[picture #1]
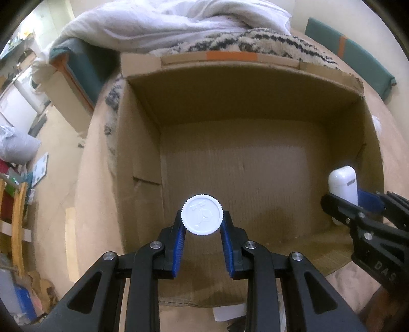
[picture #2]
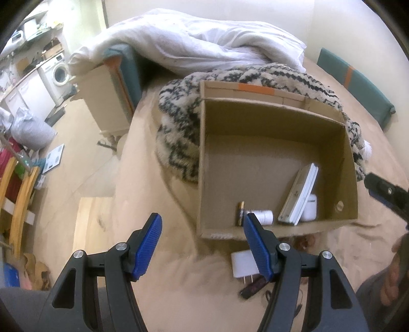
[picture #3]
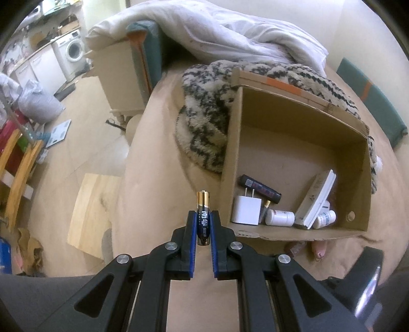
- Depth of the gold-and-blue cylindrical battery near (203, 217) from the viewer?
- About 0.114 m.
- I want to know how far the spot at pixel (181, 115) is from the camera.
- About 0.299 m.
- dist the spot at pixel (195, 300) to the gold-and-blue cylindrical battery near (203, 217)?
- About 0.172 m.
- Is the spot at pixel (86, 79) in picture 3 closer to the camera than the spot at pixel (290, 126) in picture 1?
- No.
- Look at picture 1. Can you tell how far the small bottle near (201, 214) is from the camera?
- About 0.095 m.
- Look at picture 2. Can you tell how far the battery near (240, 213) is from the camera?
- About 0.265 m.
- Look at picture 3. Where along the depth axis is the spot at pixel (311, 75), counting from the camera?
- About 0.334 m.
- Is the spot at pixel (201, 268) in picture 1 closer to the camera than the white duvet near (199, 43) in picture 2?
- Yes.
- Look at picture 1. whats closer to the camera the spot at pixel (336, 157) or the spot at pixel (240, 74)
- The spot at pixel (240, 74).
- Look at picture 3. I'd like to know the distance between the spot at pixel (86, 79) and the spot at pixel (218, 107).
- About 2.205 m.
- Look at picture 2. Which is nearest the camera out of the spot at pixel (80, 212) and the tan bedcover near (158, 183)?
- The tan bedcover near (158, 183).
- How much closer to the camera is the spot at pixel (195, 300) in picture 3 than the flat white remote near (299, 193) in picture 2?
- 0.058 m.
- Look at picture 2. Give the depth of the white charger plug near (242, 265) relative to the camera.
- About 0.206 m.
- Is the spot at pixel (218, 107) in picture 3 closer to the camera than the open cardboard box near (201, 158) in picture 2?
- No.
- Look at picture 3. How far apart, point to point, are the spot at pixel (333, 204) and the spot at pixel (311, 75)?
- About 0.386 m.
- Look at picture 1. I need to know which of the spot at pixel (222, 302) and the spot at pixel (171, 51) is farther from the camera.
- The spot at pixel (171, 51).
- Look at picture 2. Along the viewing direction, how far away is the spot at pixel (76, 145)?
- About 1.010 m.
